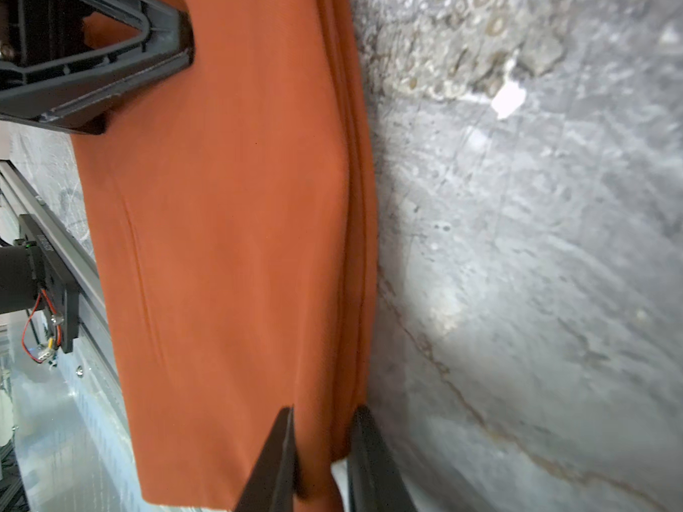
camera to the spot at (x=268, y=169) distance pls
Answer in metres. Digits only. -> 0.103
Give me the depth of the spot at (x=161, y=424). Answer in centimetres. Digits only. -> 18.0
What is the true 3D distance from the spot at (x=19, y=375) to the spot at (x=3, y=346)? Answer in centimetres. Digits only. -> 8.5
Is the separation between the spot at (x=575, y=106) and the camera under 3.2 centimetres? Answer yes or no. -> No.
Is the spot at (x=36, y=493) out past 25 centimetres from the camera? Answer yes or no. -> Yes.
